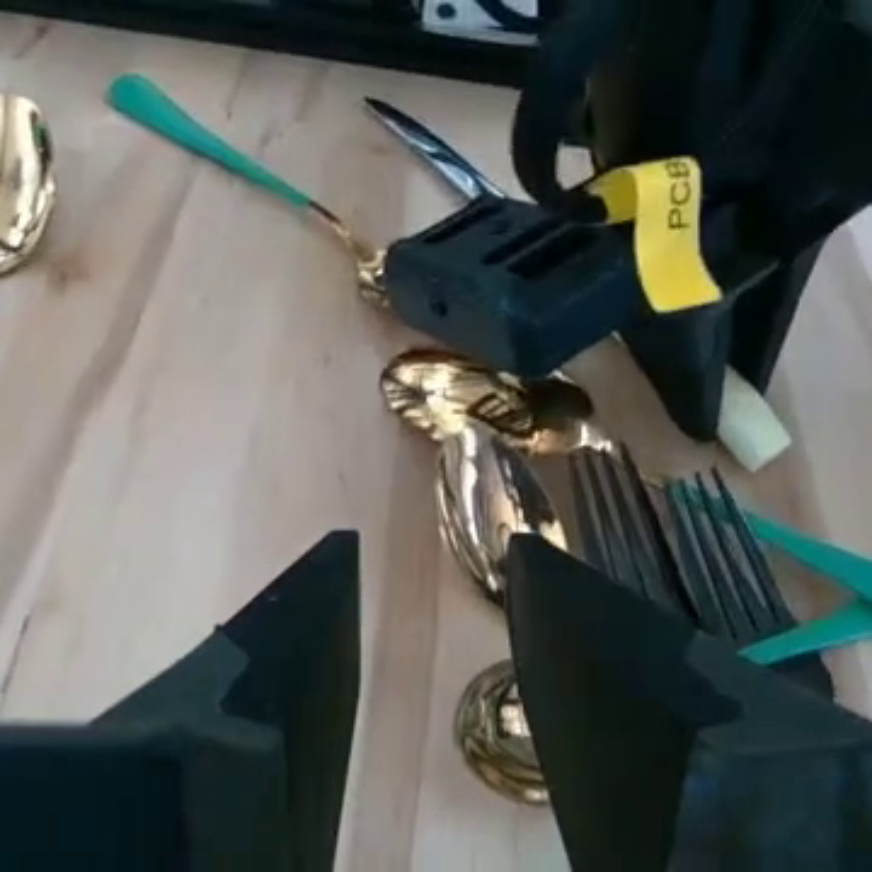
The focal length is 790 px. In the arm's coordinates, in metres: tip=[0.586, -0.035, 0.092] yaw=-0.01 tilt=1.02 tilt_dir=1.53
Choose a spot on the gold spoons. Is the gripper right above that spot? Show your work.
Gold spoons: pixel (490, 509)
Spot straight below the gripper: (384, 758)
Offset right in the image ~ 0.026 m
Offset up in the image ~ 0.056 m
Image right, in the arm's axes = (cos(yaw), sin(yaw)) = (cos(-0.01), sin(-0.01)) = (1.000, -0.010)
Image up, in the arm's axes = (-sin(yaw), cos(yaw)) = (0.010, 1.000)
Move = offset right * image right + offset up * image up = 0.026 * (1.000, -0.010) + 0.056 * (0.010, 1.000) = (0.027, 0.056) m
New position = tip + move = (0.586, -0.035) + (0.027, 0.056) = (0.613, 0.021) m
Distance to move = sqrt(0.027**2 + 0.056**2) = 0.062 m
Lined up (within 0.02 m)? 0.062 >= 0.02, so no
